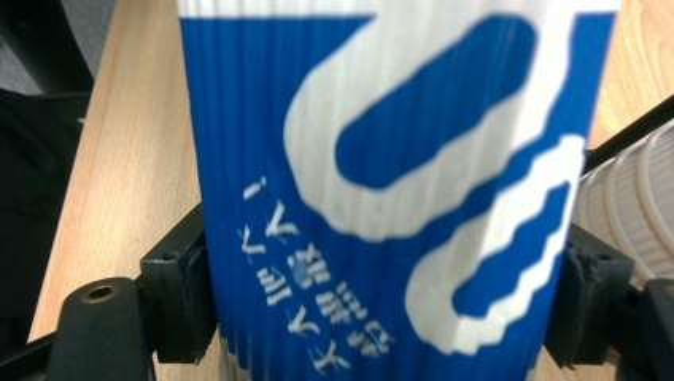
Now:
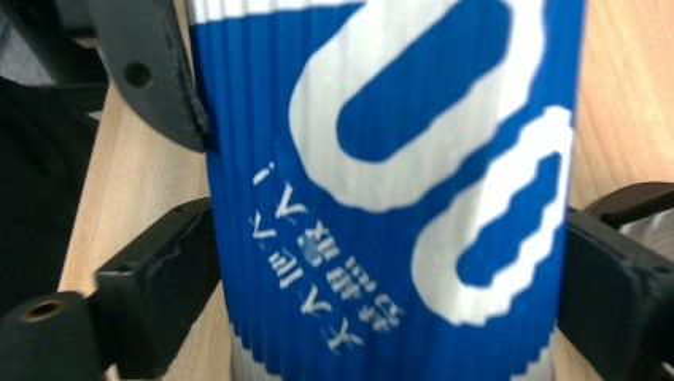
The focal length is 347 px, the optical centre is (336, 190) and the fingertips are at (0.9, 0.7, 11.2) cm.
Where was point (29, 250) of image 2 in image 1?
[23, 237]
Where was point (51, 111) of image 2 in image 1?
[43, 116]
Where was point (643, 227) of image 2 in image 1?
[581, 185]
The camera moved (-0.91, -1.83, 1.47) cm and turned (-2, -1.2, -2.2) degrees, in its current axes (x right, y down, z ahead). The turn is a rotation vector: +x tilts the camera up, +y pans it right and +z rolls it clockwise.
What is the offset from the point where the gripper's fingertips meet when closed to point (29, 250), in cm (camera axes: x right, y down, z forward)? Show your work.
Match in image 1: (23, 237)
Lens distortion: small
Without the rotation = (23, 237) rotated by (2, 1.2, 2.2) degrees = (36, 212)
Shift in y = 212 − 250 = -38 px
Pixels from centre = 212 − 190 = 22 px
Depth = (focal length × move down − pixels from centre × move ahead) / shift = (347 × (-1.83) − 22 × 1.47) / (-38) = (-635.01 − 32.34) / (-38) = -667.35 / (-38) = 17.6 cm
Right of the camera = (x − centre x) × depth / focal length = (29 − 336) × 17.6 / 347 = -15.6 cm
Down from the camera = (y − centre y) × depth / focal length = (250 − 190) × 17.6 / 347 = 3.0 cm
Offset = (right, down, depth) − fingertips = (-15.6, 3.0, 17.6) − (0.9, 0.7, 11.2) = (-16.5, 2.3, 6.4) cm
If I closed now, would that point be between the fingertips? no
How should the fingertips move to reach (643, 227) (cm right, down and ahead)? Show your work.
Match in image 1: (581, 185)
Lens distortion: small
Without the rotation = (581, 185) rotated by (2, 1.2, 2.2) degrees = (592, 182)
Shift in x = 592 − 643 = -51 px
Pixels from centre = 592 − 336 = 256 px
Depth = (focal length × move right − pixels from centre × move ahead) / shift = (347 × (-0.91) − 256 × 1.47) / (-51) = (-315.77 − 376.32) / (-51) = -692.09 / (-51) = 13.6 cm
Right of the camera ≈ 12.2 cm
Down from the camera ≈ 1.5 cm
Offset = (right, down, depth) − fingertips = (12.2, 1.5, 13.6) − (0.9, 0.7, 11.2) = (11.3, 0.8, 2.4) cm
If I closed now, would that point be between the fingertips? no
